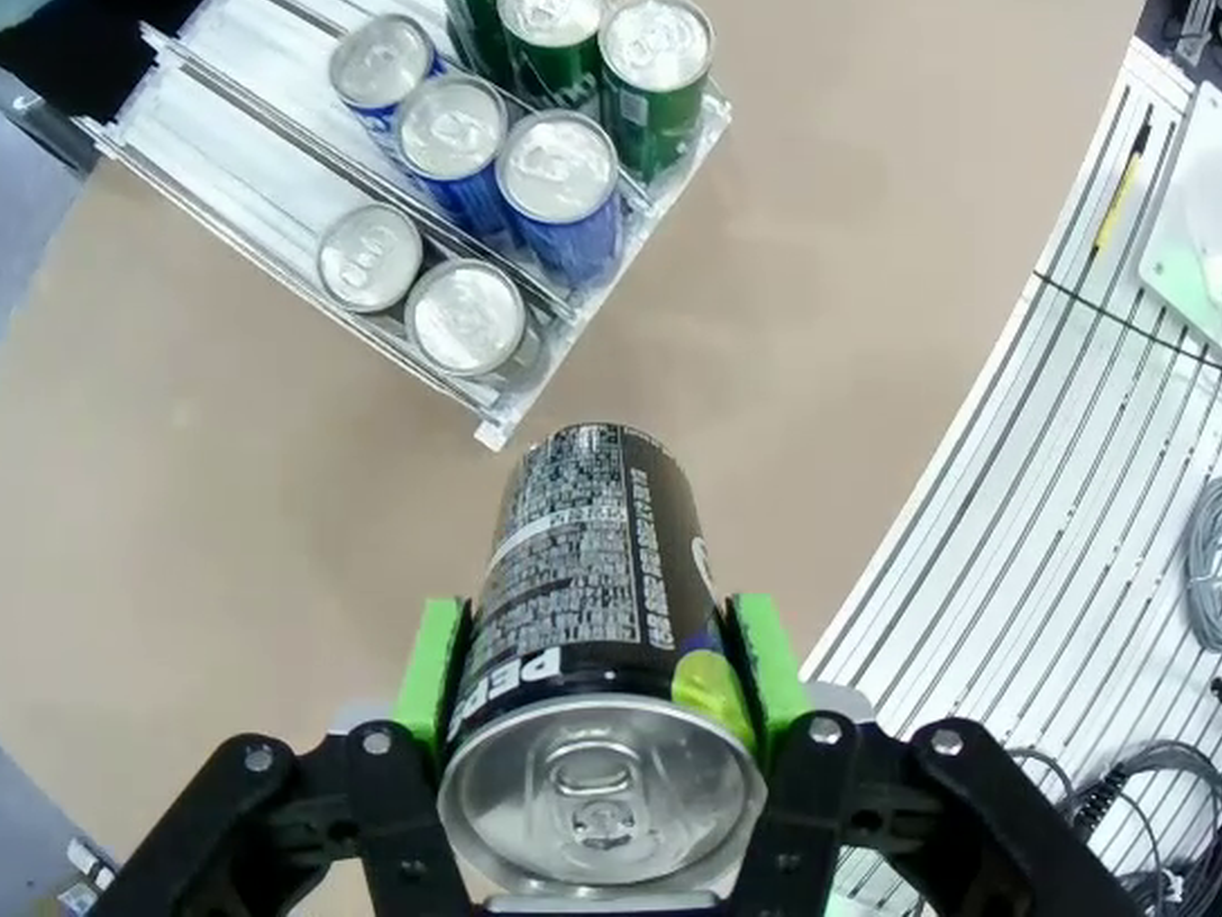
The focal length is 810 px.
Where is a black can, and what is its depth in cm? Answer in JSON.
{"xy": [603, 772], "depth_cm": 10.5}
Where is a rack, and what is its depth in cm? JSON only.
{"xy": [236, 129], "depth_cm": 49.3}
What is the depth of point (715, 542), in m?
0.460
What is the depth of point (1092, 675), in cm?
56.7
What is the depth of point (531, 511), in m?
0.157
